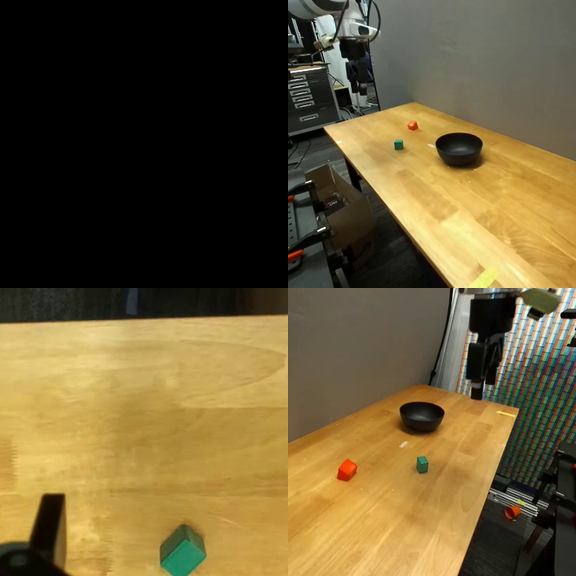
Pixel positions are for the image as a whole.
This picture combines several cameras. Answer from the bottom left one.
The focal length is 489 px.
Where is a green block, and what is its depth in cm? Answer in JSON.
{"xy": [183, 554], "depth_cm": 40.5}
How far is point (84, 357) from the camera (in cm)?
40.7
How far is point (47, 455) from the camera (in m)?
0.430
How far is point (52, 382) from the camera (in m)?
0.414
